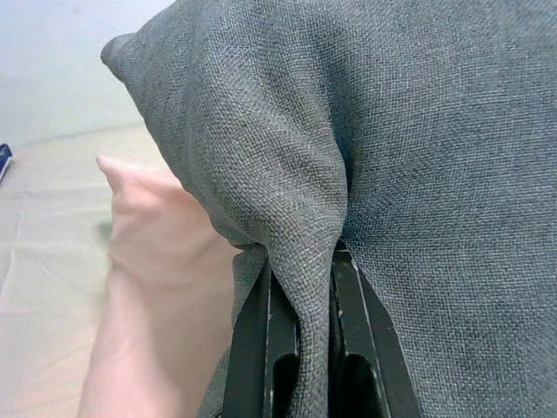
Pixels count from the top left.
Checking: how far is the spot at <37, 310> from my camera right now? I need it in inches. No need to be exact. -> around 16 inches
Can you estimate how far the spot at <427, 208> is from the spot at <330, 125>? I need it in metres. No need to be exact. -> around 0.03 metres
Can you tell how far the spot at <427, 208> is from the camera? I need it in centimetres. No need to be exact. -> around 9 centimetres
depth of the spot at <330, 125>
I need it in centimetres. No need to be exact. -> around 9 centimetres
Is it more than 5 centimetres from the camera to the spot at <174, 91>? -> yep
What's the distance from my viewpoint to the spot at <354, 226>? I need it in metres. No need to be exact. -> around 0.10 metres
